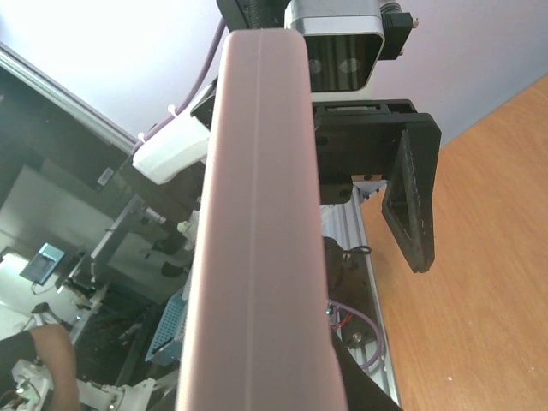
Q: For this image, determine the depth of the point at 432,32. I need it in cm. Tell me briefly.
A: Somewhere near 62.3 centimetres.
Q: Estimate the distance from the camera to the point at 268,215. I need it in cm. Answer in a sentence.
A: I'd estimate 6.4 centimetres.
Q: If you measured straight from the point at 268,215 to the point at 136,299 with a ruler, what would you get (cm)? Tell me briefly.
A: Roughly 363.9 centimetres.
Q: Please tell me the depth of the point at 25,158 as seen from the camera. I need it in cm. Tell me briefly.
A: Roughly 286.2 centimetres.
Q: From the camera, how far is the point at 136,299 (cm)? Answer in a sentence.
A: It's 331.3 centimetres away.
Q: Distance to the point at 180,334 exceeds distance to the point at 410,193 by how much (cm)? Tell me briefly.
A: Just about 97.4 centimetres.
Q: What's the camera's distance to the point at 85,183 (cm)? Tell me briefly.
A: Roughly 88.7 centimetres from the viewpoint.
